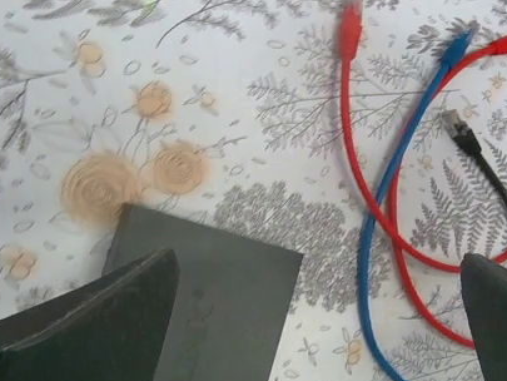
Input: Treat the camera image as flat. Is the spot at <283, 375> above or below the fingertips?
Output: below
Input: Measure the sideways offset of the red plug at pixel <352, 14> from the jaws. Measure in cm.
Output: right by 2.0
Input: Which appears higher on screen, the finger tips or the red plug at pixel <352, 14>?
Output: the red plug at pixel <352, 14>
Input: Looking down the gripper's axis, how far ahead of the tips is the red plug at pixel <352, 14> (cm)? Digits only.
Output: 21.3
